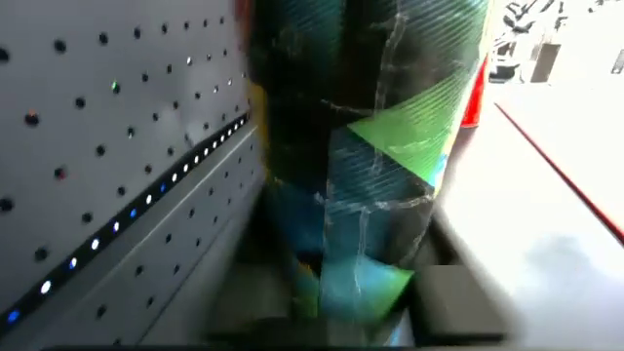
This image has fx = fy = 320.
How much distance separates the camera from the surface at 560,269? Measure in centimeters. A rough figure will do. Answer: Roughly 21 centimeters
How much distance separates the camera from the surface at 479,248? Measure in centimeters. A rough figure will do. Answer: Roughly 23 centimeters
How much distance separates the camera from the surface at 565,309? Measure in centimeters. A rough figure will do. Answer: Roughly 19 centimeters
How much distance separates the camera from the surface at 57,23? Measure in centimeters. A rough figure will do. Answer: Roughly 14 centimeters
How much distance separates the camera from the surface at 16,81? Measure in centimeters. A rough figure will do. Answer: Roughly 13 centimeters
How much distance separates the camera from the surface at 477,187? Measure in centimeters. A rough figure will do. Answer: Roughly 31 centimeters
